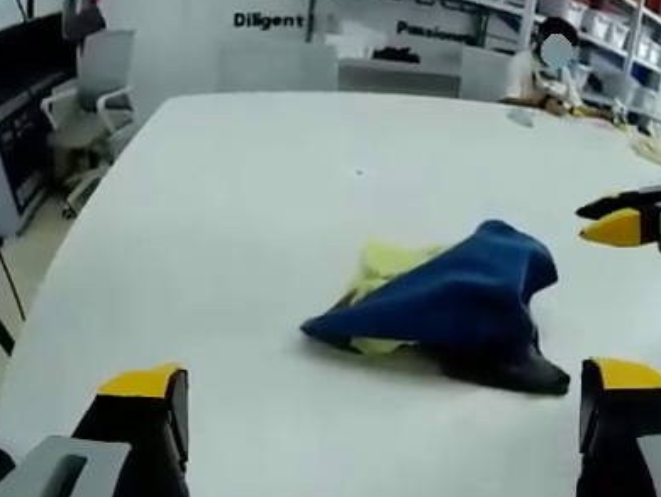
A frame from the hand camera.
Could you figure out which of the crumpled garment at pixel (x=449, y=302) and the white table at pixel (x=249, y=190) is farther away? the white table
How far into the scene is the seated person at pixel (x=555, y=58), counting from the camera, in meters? 1.304 meters
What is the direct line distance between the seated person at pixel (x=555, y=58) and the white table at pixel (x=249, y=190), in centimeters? 162.9 centimeters
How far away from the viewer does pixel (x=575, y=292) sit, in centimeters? 39.3 centimeters
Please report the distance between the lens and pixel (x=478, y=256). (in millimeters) 287 millimeters
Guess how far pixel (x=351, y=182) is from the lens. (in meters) 0.595 meters
